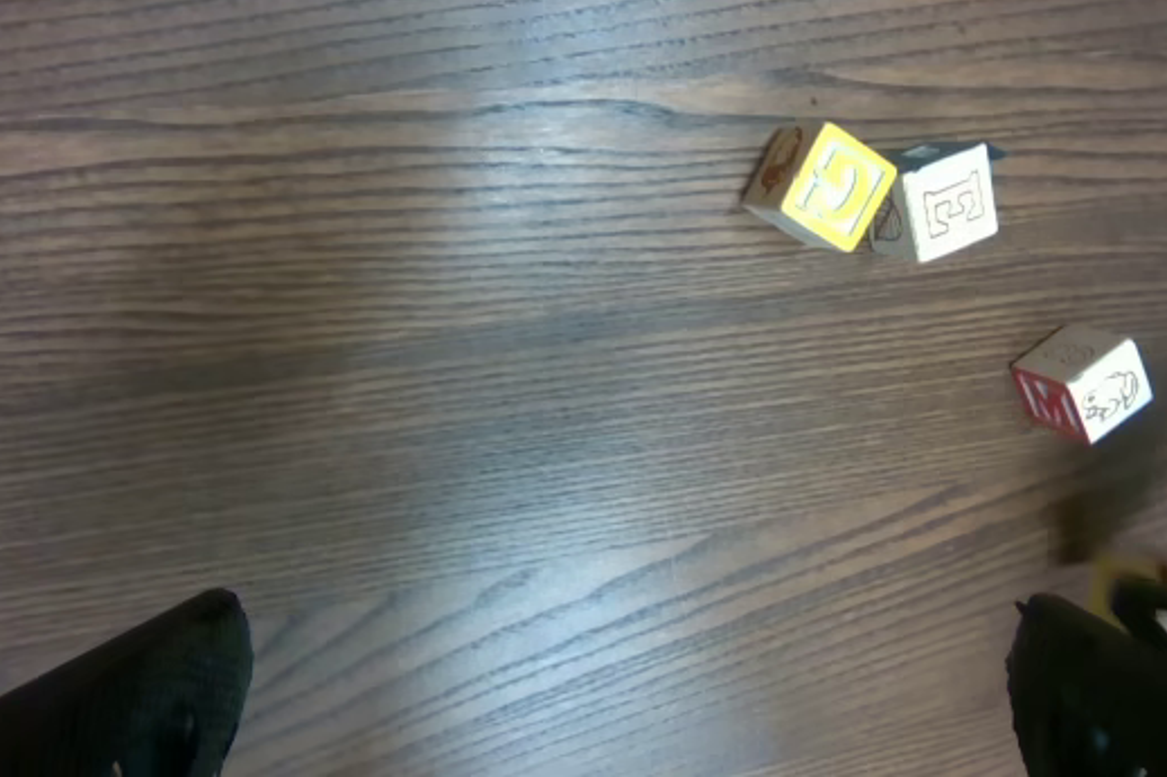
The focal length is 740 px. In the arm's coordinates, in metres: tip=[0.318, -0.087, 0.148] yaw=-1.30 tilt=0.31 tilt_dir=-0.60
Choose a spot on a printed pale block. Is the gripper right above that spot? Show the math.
Printed pale block: pixel (938, 212)
Spot straight below the gripper: (502, 354)
Offset right in the image ≈ 0.136 m
Offset up in the image ≈ 0.047 m
Image right, in the arm's axes = (cos(yaw), sin(yaw)) = (cos(-1.30), sin(-1.30)) = (0.267, -0.964)
Image up, in the arm's axes = (-sin(yaw), cos(yaw)) = (0.964, 0.267)
Move = offset right · image right + offset up · image up = 0.136 · (0.267, -0.964) + 0.047 · (0.964, 0.267) = (0.082, -0.119) m
Goal = tip + move = (0.318, -0.087) + (0.082, -0.119) = (0.400, -0.206) m
Distance to move = √(0.082² + (-0.119)²) = 0.145 m
Lined up (within 0.02 m)? 0.145 ≥ 0.02, so no
